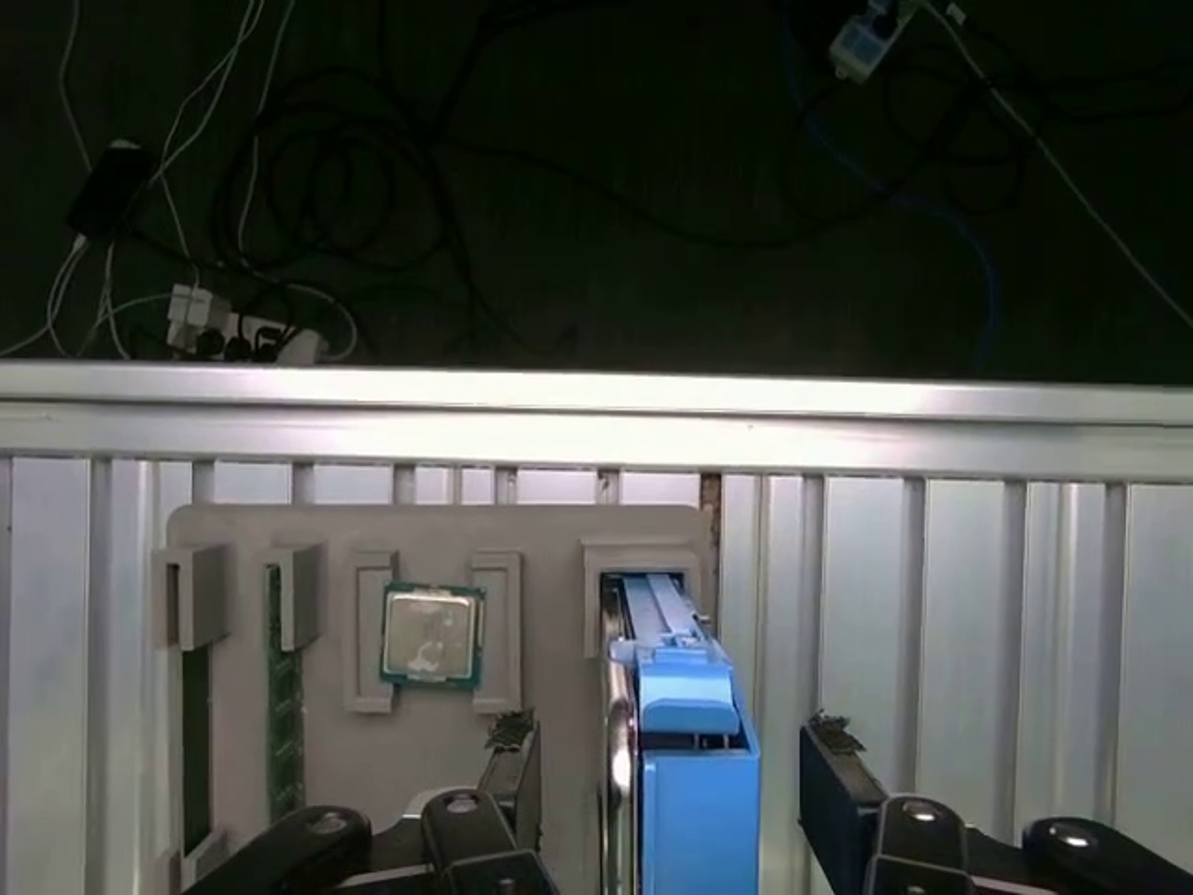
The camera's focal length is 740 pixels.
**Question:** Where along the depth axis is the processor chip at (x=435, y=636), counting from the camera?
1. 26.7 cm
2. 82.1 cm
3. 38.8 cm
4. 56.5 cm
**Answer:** 1

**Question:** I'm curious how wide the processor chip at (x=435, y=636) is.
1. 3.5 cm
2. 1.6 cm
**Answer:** 1

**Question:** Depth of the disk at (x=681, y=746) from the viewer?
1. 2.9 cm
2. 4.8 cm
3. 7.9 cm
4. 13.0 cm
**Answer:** 4

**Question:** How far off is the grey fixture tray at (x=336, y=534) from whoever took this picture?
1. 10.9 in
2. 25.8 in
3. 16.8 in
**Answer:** 1

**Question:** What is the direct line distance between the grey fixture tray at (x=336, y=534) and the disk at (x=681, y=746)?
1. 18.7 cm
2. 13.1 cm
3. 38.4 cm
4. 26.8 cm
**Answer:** 1

